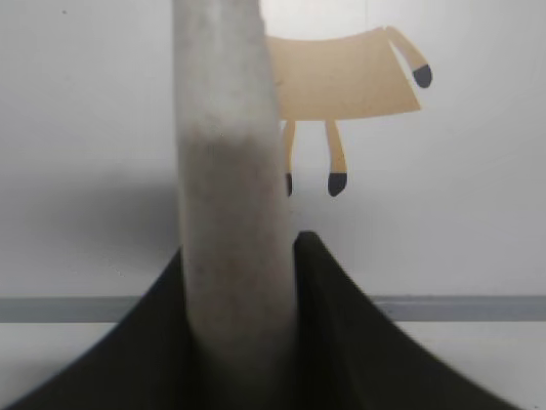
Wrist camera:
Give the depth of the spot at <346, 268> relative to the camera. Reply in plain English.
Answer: 157mm, roughly.
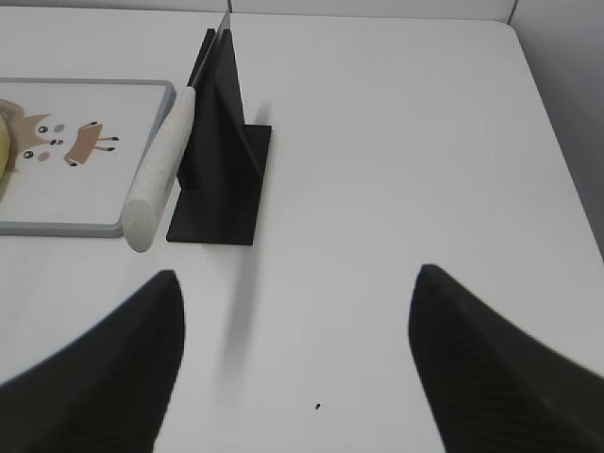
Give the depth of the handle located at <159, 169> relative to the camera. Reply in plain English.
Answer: 282mm, roughly.
